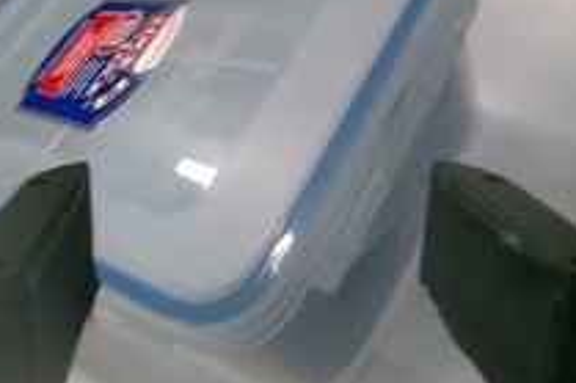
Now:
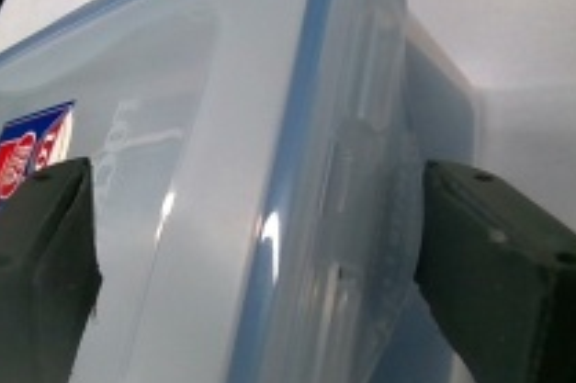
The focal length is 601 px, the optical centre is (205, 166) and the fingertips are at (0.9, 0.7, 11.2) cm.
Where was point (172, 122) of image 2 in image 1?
[268, 57]
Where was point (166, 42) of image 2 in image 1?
out of view
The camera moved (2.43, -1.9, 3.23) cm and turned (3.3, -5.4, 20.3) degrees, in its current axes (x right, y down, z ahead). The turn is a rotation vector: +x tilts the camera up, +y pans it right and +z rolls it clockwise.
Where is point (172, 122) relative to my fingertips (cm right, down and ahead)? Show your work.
In image 1: (268, 57)
Lens distortion: small
Without the rotation = (268, 57) rotated by (-3.3, 5.4, -20.3) degrees = (288, 66)
Shift in x = 288 - 172 = 116 px
Pixels from centre = 288 - 205 = 83 px
Depth = (focal length * move right - pixels from centre * move ahead) / shift = (601 * 2.43 - 83 * 3.23) / 116 = (1460.43 - 268.09) / 116 = 1192.34 / 116 = 10.3 cm
Right of the camera = (x - centre x) * depth / focal length = (172 - 205) * 10.3 / 601 = -0.6 cm
Down from the camera = (y - centre y) * depth / focal length = (122 - 166) * 10.3 / 601 = -0.8 cm
From the fingertips = (right, down, depth) - fingertips = (-0.6, -0.8, 10.3) - (0.9, 0.7, 11.2) = (-1.5, -1.5, -0.9) cm
Between the fingers? maybe
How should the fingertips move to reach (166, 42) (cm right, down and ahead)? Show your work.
In image 1: out of view, so can't triangulate
Depth by eye ≈ 11.1 cm
Right of the camera = (x - centre x) * depth / focal length = (166 - 205) * 11.1 / 601 = -0.7 cm
Down from the camera = (y - centre y) * depth / focal length = (42 - 166) * 11.1 / 601 = -2.3 cm
From the fingertips = (right, down, depth) - fingertips = (-0.7, -2.3, 11.1) - (0.9, 0.7, 11.2) = (-1.6, -3.0, -0.1) cm
Between the fingers? no
